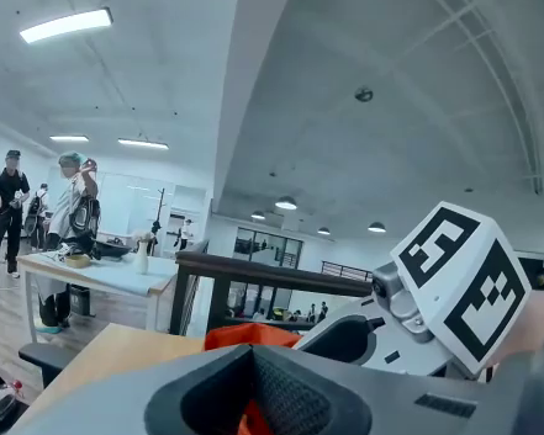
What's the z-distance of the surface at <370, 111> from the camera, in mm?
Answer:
2637 mm
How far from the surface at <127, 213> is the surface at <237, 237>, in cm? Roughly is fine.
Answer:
411 cm
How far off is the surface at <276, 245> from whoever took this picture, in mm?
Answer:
7510 mm
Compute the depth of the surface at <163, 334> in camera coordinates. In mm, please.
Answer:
443 mm
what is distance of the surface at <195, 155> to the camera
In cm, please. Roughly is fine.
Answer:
454 cm
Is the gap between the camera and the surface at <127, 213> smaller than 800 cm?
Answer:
yes
